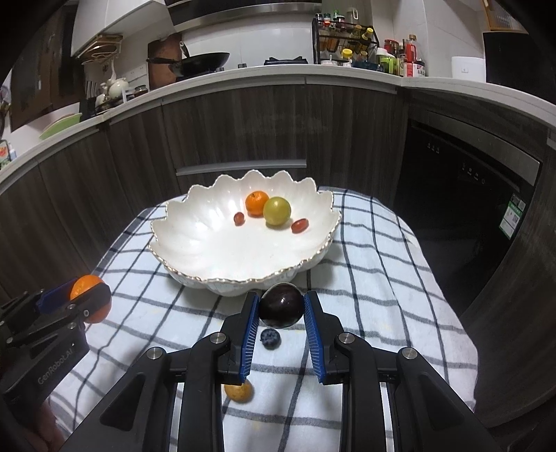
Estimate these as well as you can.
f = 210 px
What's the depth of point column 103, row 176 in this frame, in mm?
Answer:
approx. 752 millimetres
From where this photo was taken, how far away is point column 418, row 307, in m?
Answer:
approx. 0.221 metres
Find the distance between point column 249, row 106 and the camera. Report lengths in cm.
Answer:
approx. 68.7 centimetres
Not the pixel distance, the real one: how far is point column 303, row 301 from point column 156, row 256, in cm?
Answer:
approx. 21.1 centimetres
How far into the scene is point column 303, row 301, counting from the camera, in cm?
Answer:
approx. 11.4 centimetres
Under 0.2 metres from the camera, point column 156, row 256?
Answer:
no
